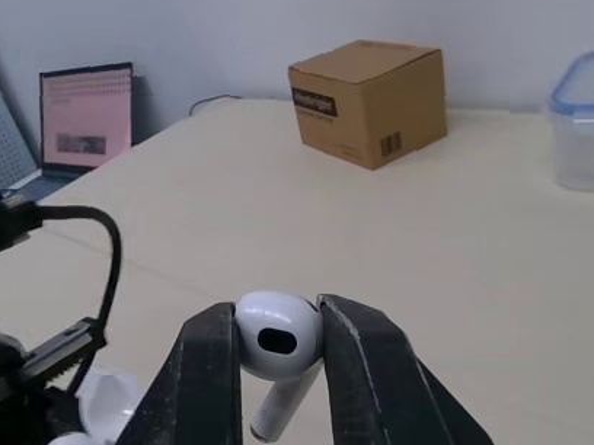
the white earbud at (274, 342) vs point (441, 71), which is further away
Answer:
Farther: point (441, 71)
I want to know how far point (117, 140) is from the camera. A rough figure will do.
Answer:
I'd estimate 1130 mm.
Find the real distance, not the image one, between the white earbud at (274, 342) and point (418, 426). A rough figure will do.
Answer:
That's roughly 33 mm.
How far from the camera would you say point (42, 101) is? A rough figure will do.
Answer:
Roughly 1264 mm.
Need the farther of point (418, 426) and point (48, 367) from the camera.
Answer:
The more distant is point (48, 367).
Farther one, point (195, 349) or point (363, 45)?
Answer:
Point (363, 45) is the more distant one.
How much is the distance from point (195, 349) to point (363, 45)? A rough figure will do.
Answer:
That's roughly 658 mm.
